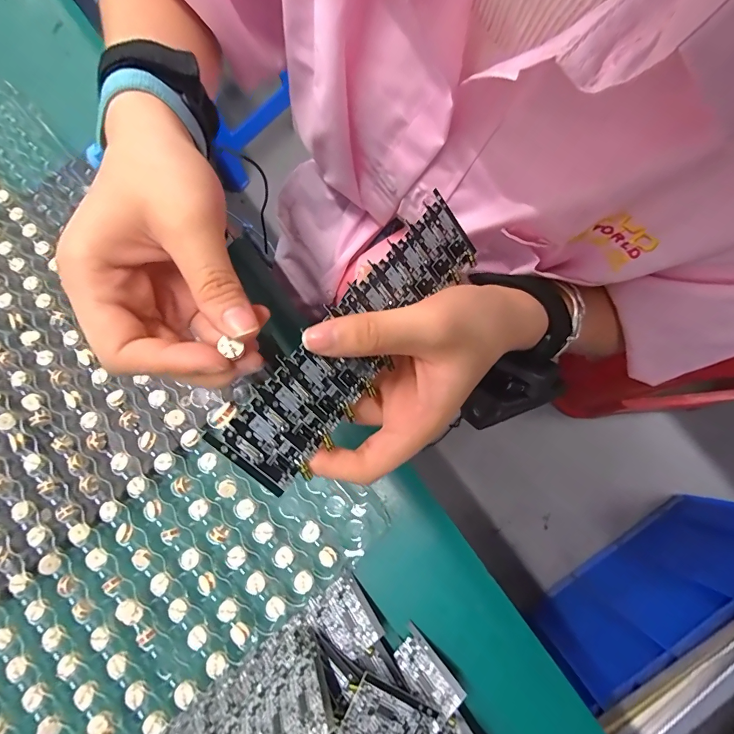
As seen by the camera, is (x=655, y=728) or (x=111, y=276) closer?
(x=111, y=276)

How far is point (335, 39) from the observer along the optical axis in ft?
0.630

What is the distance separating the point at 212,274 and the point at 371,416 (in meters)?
0.095

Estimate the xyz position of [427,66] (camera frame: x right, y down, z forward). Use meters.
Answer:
(0.031, -0.154, 0.193)

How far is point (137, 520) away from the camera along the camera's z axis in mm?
221

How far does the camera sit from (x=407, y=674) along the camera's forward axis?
0.205 metres

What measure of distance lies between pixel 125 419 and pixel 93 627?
0.115m

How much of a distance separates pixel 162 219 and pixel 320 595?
215mm

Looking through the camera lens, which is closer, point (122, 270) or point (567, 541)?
point (122, 270)

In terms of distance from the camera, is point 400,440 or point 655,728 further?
point 655,728

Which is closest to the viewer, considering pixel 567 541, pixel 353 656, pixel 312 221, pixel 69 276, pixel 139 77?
pixel 69 276

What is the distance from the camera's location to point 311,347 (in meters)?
0.160

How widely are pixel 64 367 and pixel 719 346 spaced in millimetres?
417

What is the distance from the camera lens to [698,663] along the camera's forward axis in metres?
0.494

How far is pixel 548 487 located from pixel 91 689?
0.967 metres

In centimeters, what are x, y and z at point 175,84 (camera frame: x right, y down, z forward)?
(-9.6, -14.2, 19.0)

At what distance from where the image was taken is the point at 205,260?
0.149m

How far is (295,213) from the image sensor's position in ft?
1.434

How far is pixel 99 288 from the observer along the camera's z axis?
0.139m

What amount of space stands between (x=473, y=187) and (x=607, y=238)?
78mm

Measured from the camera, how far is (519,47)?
0.165m

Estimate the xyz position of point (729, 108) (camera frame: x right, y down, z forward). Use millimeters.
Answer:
(125, -89, 130)

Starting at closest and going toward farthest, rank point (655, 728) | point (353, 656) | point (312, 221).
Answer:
1. point (353, 656)
2. point (312, 221)
3. point (655, 728)
